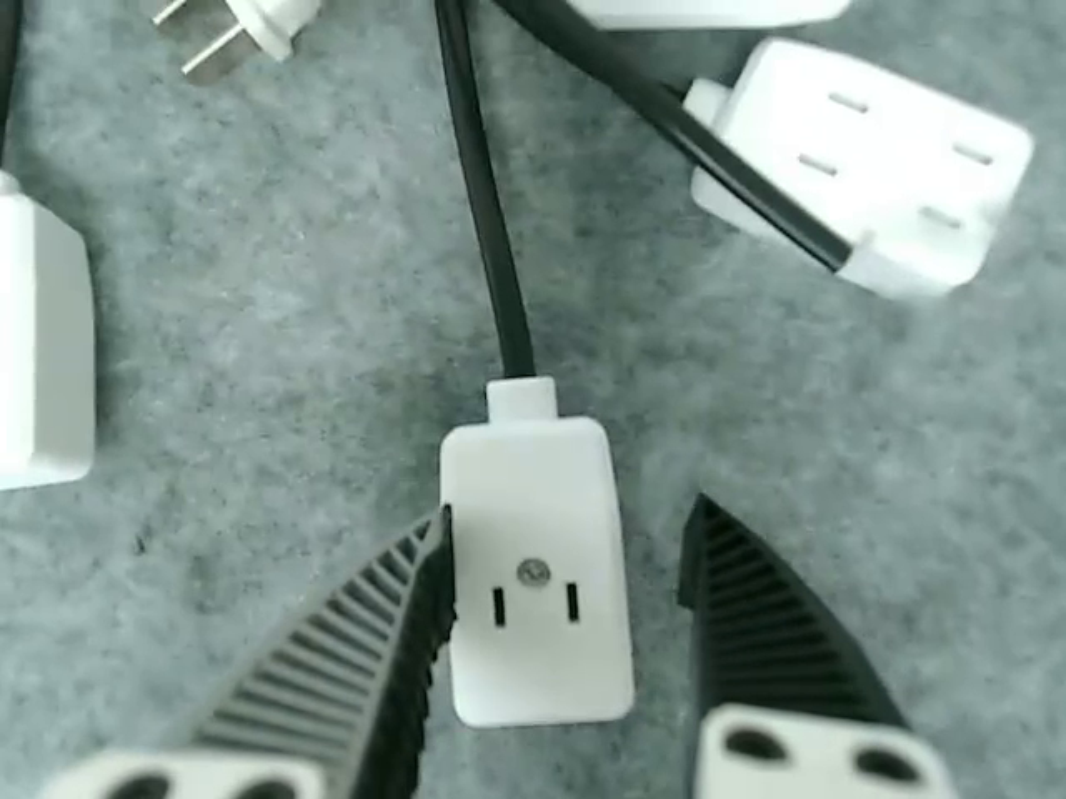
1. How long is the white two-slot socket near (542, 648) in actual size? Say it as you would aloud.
Five centimetres
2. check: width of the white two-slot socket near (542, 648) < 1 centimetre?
No
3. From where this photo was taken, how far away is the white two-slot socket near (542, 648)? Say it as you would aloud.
Twelve centimetres
